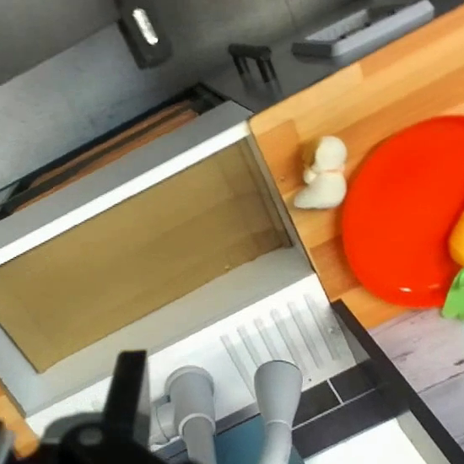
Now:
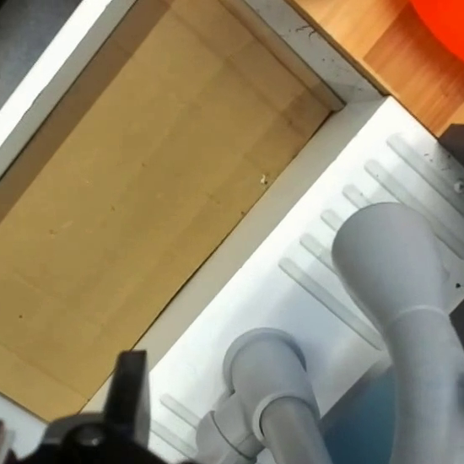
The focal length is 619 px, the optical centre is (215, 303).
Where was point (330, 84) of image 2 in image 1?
[288, 233]
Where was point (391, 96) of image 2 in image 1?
[315, 273]
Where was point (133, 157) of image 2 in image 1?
[155, 227]
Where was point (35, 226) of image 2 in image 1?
[77, 245]
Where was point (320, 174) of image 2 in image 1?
[262, 296]
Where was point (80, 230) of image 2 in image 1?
[104, 257]
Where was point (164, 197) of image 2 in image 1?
[164, 255]
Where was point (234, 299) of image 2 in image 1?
[189, 346]
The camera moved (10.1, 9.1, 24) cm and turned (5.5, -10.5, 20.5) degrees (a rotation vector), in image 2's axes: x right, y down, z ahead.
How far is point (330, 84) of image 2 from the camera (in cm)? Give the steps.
Match in image 1: (288, 233)
Lens distortion: small
With the camera's turn undone = (288, 233) rotated by (-5.5, 10.5, -20.5) degrees = (384, 248)
Parallax in y = 248 - 84 = 164 px
Pixels from centre = 248 - 303 = -55 px
Depth = (focal length * move down - pixels from centre * move ahead) / parallax = (619 * 9.1 - (-55) * 24) / 164 = (5632.9 - (-1320)) / 164 = 6952.9 / 164 = 42.4 cm
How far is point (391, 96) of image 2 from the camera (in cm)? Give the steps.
Match in image 1: (315, 273)
Lens distortion: small
With the camera's turn undone = (315, 273) rotated by (-5.5, 10.5, -20.5) degrees = (426, 276)
Parallax in y = 276 - 96 = 180 px
Pixels from centre = 276 - 303 = -27 px
Depth = (focal length * move down - pixels from centre * move ahead) / parallax = (619 * 9.1 - (-27) * 24) / 180 = (5632.9 - (-648)) / 180 = 6280.9 / 180 = 34.9 cm
